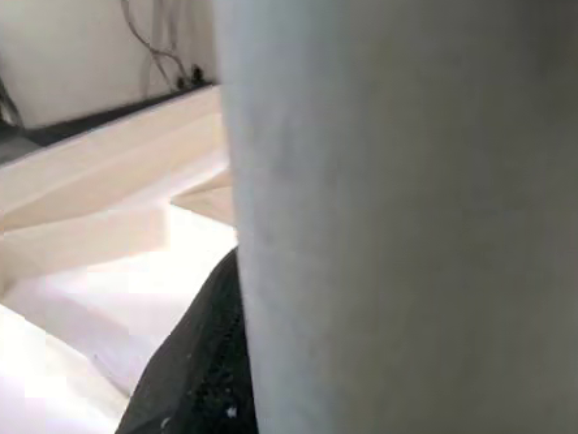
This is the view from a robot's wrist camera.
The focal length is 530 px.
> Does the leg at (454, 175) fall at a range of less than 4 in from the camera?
yes
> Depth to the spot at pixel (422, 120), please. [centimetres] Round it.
4 cm
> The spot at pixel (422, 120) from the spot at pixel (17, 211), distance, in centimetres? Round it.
26 cm
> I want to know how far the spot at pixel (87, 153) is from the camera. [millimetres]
292 mm
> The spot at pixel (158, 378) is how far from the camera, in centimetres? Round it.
7 cm
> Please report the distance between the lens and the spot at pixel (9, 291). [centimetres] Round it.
24 cm
